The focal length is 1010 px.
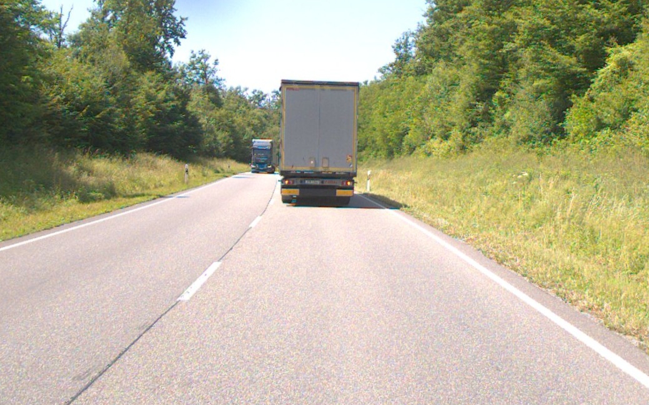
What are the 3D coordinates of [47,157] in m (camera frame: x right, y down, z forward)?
(-11.44, -1.79, 42.25)

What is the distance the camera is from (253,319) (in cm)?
987

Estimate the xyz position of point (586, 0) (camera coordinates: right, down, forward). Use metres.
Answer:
(11.08, -8.10, 41.82)

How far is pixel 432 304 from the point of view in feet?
36.1

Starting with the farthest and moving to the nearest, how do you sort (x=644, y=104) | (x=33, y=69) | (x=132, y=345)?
1. (x=33, y=69)
2. (x=644, y=104)
3. (x=132, y=345)

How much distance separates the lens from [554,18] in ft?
134

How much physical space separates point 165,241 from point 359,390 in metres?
12.9

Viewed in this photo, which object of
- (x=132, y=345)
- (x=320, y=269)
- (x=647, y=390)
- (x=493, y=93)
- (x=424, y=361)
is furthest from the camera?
(x=493, y=93)

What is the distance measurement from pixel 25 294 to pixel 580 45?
32.1 metres

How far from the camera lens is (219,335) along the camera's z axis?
892 cm

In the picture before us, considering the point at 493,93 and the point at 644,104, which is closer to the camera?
the point at 644,104

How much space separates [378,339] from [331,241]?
416 inches

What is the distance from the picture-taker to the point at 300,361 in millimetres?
7899

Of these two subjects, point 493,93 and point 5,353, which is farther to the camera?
point 493,93

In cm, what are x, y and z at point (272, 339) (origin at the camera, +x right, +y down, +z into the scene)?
(-44, 111, 870)

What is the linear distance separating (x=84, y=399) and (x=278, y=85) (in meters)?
26.3

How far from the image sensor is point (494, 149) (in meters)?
56.6

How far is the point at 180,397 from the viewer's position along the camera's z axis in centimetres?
664

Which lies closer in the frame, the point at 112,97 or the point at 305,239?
the point at 305,239

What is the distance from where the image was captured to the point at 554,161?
3870 cm

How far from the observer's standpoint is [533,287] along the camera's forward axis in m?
12.5

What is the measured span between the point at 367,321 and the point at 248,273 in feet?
14.7

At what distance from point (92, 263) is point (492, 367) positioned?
8.94 metres
